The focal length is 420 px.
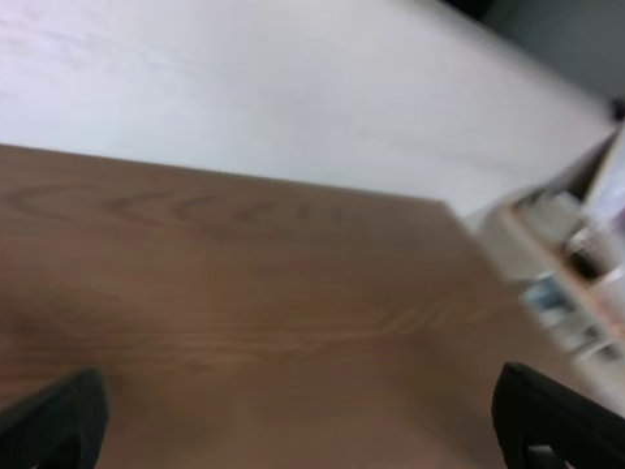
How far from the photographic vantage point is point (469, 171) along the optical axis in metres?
1.145

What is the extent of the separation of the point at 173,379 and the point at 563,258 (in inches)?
48.21

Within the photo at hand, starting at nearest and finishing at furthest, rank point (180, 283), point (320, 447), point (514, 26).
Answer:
1. point (320, 447)
2. point (180, 283)
3. point (514, 26)

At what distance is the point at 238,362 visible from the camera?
0.490 metres

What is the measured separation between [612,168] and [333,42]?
126.1cm

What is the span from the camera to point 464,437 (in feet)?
1.942

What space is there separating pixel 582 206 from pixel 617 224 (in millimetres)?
226

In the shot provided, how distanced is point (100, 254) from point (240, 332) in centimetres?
19.2

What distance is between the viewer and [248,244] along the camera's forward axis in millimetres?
639

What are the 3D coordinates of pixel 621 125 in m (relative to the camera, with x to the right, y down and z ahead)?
(0.971, -0.342, 1.366)

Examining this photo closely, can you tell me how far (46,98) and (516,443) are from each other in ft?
2.109

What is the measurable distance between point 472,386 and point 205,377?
437mm

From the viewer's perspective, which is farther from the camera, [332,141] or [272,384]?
[332,141]

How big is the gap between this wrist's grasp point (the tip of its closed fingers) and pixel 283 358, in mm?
449

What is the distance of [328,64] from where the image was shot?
717mm

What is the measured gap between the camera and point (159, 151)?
67.0cm

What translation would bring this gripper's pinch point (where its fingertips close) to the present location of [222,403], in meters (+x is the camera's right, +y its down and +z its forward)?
(-0.092, 0.146, 0.351)

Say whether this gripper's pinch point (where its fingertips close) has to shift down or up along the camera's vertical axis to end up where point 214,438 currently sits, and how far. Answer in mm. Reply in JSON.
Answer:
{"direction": "down", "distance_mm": 170}

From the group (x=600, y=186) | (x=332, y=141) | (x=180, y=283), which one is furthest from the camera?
(x=600, y=186)

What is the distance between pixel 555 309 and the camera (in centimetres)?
118.3

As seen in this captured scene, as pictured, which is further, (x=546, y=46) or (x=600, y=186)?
(x=600, y=186)

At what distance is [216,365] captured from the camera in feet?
1.550

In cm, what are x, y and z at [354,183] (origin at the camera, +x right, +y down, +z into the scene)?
(9.3, -11.5, 95.5)

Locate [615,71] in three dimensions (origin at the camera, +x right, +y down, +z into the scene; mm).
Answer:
(833, -451, 1197)

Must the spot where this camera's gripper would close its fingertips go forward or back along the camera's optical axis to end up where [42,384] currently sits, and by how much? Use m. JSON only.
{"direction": "forward", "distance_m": 0.273}

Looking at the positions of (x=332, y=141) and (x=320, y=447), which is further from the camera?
(x=332, y=141)

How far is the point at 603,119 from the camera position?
51.33 inches
